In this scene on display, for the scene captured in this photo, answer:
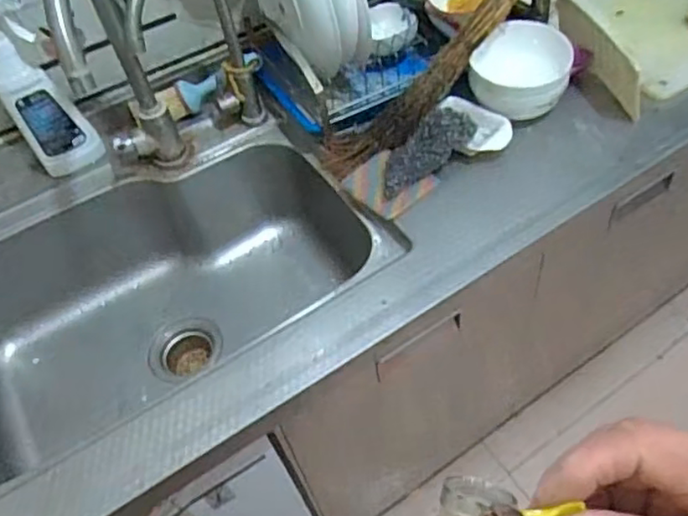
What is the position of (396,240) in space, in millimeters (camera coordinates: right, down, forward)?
(68, -23, 809)

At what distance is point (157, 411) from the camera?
70.4 cm

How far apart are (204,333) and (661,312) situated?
3.432 ft

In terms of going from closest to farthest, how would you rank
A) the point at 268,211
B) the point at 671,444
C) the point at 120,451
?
the point at 671,444 < the point at 120,451 < the point at 268,211

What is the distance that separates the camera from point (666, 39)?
980mm

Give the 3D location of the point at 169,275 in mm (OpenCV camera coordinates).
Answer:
(-285, 27, 1065)

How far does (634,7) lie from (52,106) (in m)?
0.921

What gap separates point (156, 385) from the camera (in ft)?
3.182

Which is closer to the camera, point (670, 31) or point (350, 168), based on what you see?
point (350, 168)

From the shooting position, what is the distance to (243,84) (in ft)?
3.060

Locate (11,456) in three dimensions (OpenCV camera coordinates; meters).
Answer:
(-0.427, 0.255, 0.857)

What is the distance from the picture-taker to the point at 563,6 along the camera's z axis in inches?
36.97

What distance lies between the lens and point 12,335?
1.007 m

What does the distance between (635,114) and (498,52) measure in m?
0.212

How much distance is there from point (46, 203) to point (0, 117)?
134 millimetres

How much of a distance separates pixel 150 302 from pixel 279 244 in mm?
226

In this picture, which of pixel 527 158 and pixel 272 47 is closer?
pixel 527 158

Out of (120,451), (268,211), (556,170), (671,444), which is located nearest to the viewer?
(671,444)

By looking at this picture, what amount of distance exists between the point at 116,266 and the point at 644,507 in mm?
996

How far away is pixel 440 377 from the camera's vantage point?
0.975 meters

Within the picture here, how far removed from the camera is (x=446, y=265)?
2.494 ft

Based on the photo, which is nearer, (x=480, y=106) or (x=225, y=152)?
(x=480, y=106)

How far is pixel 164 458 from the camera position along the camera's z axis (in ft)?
2.152
